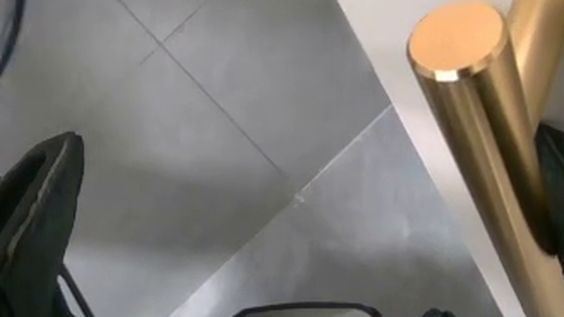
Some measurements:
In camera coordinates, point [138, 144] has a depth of 738 millimeters.
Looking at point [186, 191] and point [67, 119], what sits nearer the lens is point [67, 119].
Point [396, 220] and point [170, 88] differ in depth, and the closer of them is point [170, 88].
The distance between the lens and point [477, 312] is 745 millimeters.
